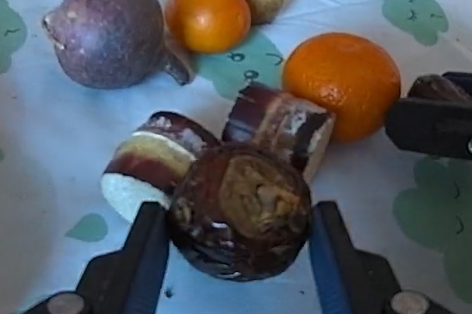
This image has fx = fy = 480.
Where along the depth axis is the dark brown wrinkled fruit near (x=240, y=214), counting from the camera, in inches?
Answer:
4.3 in.
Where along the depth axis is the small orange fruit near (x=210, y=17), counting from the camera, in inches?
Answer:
8.2 in.
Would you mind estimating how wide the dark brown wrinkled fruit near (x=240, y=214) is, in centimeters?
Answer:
3.4 cm.
